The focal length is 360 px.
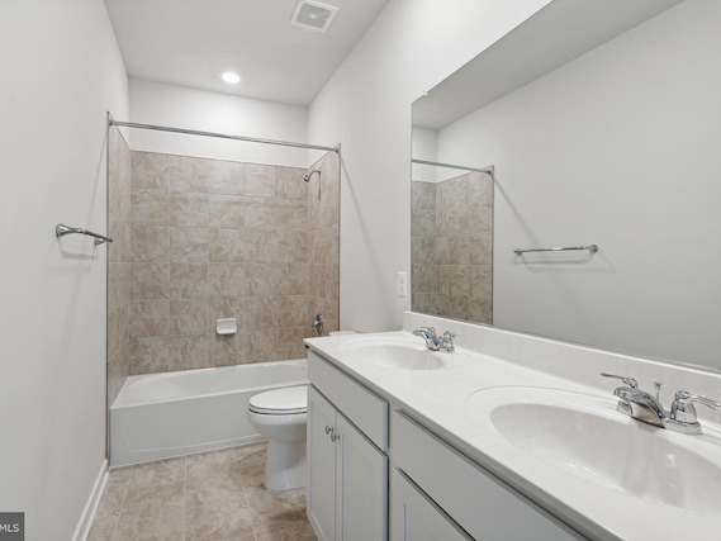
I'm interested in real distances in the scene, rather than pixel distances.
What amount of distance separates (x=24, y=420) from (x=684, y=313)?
174cm

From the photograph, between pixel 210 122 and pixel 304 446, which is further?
pixel 210 122

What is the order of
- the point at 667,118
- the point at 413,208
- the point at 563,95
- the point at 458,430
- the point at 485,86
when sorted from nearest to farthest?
the point at 458,430
the point at 667,118
the point at 563,95
the point at 485,86
the point at 413,208

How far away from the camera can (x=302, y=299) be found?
3.30 m

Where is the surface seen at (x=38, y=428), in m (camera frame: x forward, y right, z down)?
(1.08, -1.01, 0.50)

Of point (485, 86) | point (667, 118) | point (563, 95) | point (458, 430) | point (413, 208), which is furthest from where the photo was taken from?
point (413, 208)

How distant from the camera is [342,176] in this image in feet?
8.48

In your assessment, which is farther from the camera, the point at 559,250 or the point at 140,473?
the point at 140,473

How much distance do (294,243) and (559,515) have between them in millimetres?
2939

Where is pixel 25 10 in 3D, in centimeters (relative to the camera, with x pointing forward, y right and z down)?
(99, -97, -75)

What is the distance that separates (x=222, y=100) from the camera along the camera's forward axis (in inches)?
120

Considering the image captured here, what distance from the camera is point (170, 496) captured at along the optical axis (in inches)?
73.4

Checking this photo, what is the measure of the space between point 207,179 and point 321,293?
1.35m

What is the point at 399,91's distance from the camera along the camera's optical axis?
6.22ft

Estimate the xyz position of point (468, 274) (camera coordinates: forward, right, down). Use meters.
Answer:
(1.52, 0.44, 0.02)

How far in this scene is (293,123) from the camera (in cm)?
331

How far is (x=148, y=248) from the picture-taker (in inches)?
109

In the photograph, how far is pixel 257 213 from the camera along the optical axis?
123 inches

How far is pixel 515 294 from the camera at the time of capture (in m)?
1.30

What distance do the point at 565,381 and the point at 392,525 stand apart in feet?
2.01

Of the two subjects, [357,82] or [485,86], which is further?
[357,82]

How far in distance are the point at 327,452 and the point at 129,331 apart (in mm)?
2153

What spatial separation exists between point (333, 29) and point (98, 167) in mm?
1586
